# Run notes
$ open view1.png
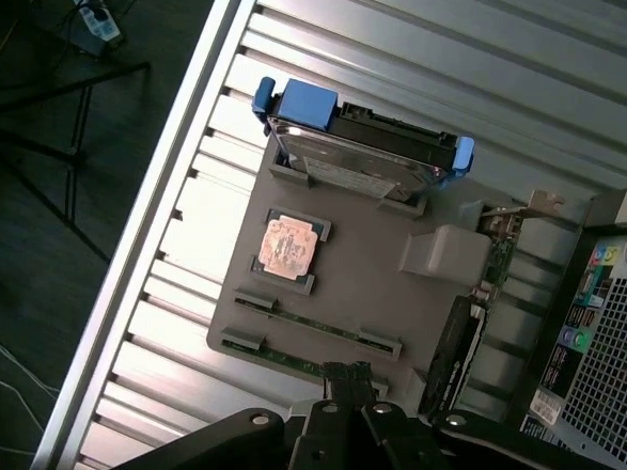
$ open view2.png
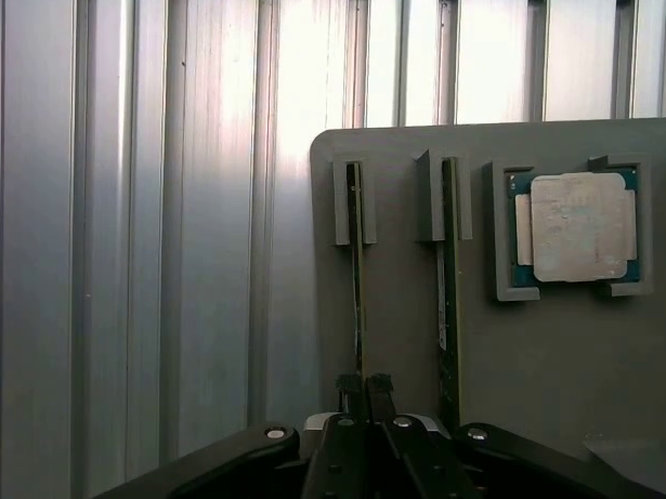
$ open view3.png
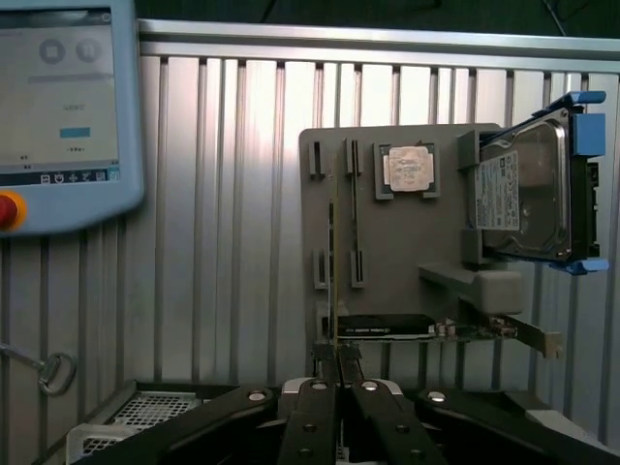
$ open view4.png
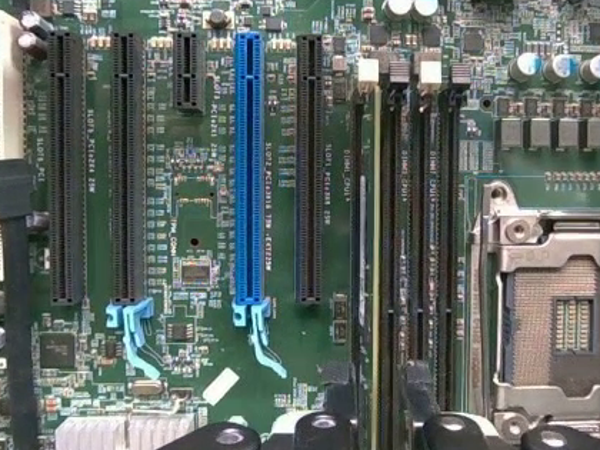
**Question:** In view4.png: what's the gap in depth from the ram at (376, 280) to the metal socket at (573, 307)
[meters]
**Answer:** 0.031m

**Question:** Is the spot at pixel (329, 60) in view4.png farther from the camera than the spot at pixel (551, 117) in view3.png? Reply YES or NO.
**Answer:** NO

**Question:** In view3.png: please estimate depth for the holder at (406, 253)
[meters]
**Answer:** 0.389m

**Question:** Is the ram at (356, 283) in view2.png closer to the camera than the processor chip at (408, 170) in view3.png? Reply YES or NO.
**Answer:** YES

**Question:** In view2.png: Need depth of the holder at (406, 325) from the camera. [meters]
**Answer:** 0.182m

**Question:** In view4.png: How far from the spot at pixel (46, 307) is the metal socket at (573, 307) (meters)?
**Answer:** 0.187m

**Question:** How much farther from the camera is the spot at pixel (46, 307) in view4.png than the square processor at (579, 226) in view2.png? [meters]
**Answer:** 0.032m

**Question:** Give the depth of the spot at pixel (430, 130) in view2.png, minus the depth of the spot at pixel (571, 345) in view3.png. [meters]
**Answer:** -0.221m

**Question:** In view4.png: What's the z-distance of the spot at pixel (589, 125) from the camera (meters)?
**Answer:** 0.190m

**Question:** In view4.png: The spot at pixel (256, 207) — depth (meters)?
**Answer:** 0.192m

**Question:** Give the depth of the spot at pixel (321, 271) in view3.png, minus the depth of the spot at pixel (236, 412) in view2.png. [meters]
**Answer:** 0.181m

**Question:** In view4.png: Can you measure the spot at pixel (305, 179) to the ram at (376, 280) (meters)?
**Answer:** 0.046m

